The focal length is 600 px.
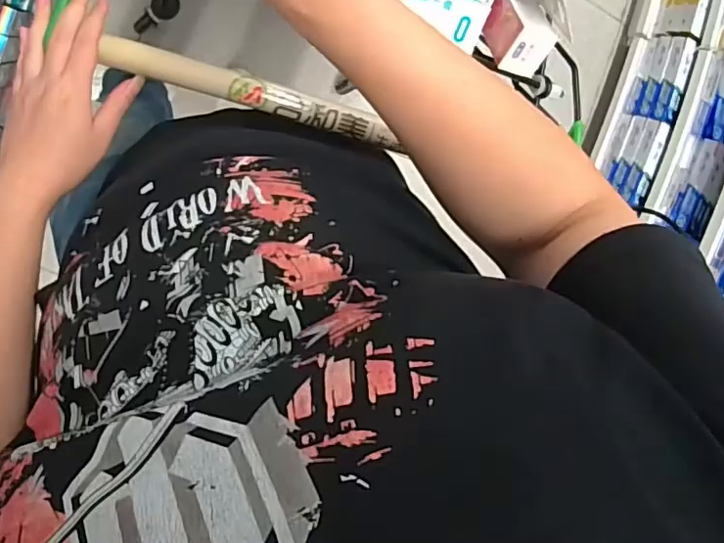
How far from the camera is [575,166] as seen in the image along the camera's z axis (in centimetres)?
35.6

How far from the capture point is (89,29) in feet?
1.364

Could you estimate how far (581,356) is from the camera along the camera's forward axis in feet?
0.747

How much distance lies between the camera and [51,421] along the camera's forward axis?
0.307m

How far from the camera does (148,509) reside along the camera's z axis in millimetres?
226

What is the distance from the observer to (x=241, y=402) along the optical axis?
253 mm

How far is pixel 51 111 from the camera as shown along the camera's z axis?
402 millimetres

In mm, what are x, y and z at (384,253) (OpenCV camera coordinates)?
(13, -10, 341)

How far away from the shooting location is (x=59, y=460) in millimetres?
248

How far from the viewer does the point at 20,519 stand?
22.3 cm

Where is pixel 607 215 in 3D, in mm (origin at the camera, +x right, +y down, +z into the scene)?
(159, -30, 364)
